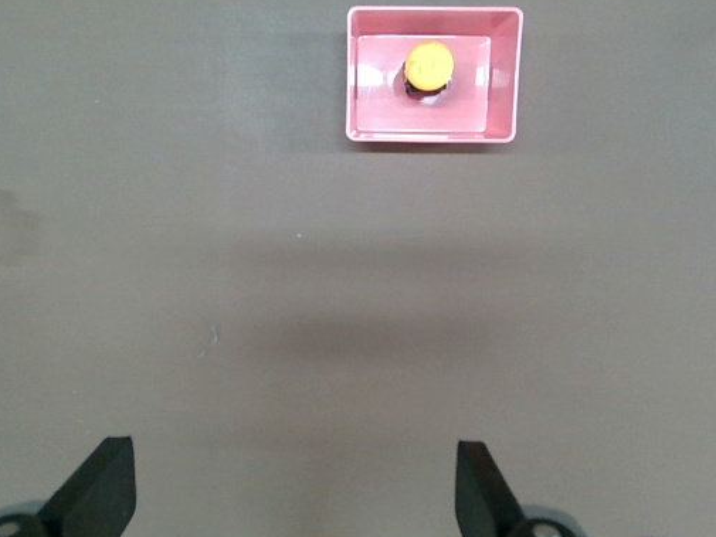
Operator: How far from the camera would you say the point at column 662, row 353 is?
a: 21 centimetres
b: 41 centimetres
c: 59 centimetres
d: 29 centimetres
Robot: c
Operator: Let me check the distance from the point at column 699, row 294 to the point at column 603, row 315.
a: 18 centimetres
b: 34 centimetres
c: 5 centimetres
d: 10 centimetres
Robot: d
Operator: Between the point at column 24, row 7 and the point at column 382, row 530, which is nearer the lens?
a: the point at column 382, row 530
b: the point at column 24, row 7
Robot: b
